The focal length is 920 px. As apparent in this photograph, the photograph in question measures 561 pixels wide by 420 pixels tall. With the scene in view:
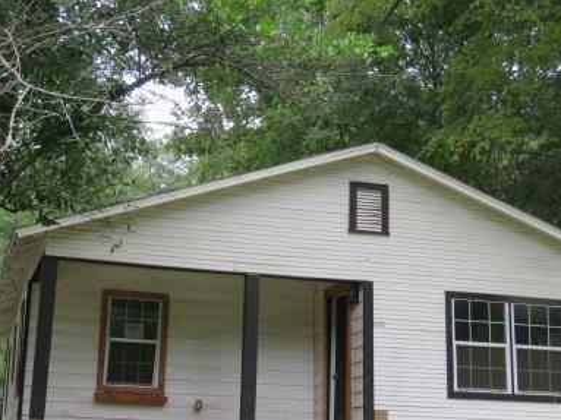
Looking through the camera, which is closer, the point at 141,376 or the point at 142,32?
the point at 142,32

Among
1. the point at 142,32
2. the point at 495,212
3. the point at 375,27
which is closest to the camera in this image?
the point at 142,32

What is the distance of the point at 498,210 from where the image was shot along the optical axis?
45.7 ft

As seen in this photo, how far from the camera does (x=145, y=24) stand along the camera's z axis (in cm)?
859

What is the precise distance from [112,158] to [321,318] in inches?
229

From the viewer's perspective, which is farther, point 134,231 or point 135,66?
point 134,231

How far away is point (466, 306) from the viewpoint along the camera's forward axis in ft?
44.9

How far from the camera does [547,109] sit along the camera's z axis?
15.6m

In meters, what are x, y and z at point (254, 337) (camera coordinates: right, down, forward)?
(-0.35, 1.71, 12.34)

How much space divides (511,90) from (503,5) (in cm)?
159

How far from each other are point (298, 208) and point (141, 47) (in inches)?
195

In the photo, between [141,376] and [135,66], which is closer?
[135,66]

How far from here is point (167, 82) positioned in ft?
31.8

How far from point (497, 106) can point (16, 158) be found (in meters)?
7.90

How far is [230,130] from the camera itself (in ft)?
65.3

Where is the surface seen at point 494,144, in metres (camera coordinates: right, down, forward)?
(3.57, -1.10, 15.32)

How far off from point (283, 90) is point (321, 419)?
6478mm

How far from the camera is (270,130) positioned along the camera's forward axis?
21.3 metres

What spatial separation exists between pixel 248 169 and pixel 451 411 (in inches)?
410

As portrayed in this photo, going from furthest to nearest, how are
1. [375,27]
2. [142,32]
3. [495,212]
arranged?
[375,27]
[495,212]
[142,32]

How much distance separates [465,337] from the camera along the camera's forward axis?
1357cm

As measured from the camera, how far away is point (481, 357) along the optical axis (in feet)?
44.5

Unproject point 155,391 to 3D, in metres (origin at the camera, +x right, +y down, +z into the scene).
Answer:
(-1.81, 2.65, 13.43)
